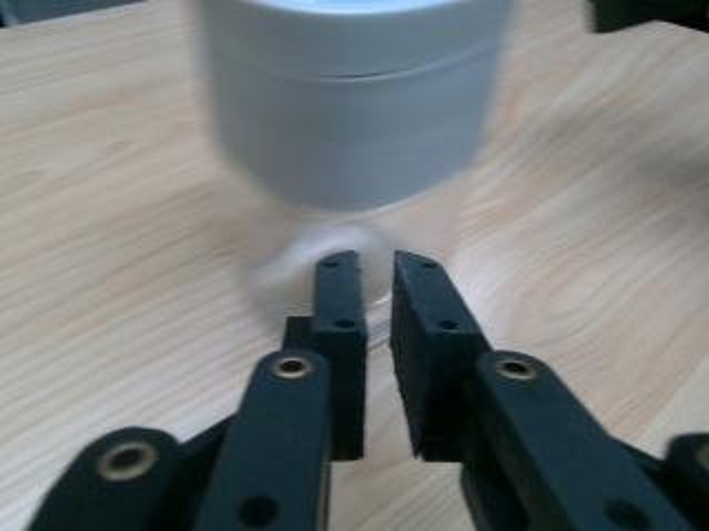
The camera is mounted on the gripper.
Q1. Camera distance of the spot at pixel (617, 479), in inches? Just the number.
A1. 2.2

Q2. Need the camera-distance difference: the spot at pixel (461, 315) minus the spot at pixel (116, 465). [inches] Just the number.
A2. 1.1

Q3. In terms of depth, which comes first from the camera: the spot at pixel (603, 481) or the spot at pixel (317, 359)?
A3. spot at pixel (603, 481)

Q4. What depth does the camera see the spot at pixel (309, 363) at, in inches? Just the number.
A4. 3.0

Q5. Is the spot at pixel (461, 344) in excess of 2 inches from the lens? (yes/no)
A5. yes

